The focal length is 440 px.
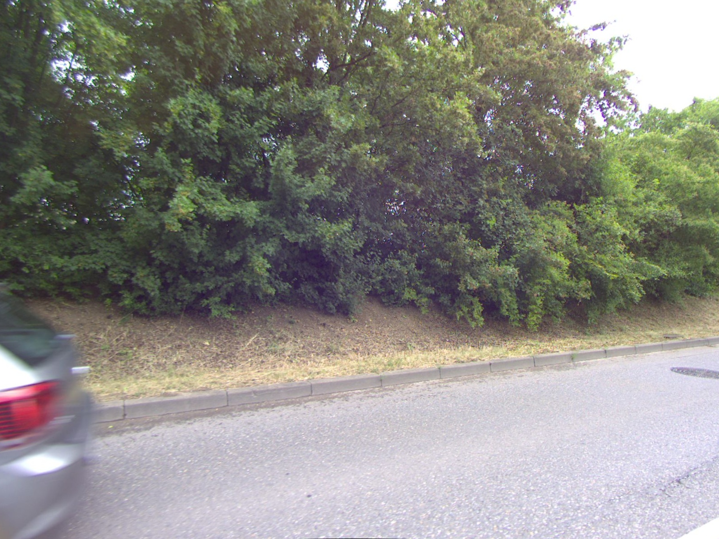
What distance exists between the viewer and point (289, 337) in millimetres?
7171

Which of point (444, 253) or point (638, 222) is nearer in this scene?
point (444, 253)

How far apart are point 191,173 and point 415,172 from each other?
4544 mm

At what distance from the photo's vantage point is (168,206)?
5.80 metres

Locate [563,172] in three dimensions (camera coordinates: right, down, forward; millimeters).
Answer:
(5164, -2361, 11229)

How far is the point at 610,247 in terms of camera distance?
1043 cm

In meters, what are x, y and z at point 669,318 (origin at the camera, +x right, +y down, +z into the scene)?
(9.08, 1.37, 13.00)

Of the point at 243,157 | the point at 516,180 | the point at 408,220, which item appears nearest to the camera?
the point at 243,157

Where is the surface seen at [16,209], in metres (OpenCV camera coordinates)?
(-5.00, -0.84, 6.43)

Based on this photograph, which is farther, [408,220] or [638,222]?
[638,222]

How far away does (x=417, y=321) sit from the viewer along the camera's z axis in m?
8.88

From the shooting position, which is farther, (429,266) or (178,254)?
(429,266)

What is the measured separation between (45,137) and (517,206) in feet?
29.3

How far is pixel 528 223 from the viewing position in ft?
35.0

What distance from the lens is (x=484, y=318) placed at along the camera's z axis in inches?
385

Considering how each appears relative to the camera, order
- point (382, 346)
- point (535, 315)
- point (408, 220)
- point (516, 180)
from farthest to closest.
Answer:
point (516, 180), point (535, 315), point (408, 220), point (382, 346)

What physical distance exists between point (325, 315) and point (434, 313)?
2.50 m

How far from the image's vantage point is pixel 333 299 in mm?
8340

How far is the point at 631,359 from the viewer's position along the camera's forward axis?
779cm

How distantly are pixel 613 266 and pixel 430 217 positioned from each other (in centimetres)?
443

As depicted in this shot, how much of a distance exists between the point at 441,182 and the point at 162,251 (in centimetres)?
558

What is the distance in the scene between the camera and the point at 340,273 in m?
7.86

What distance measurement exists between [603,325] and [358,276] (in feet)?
21.8
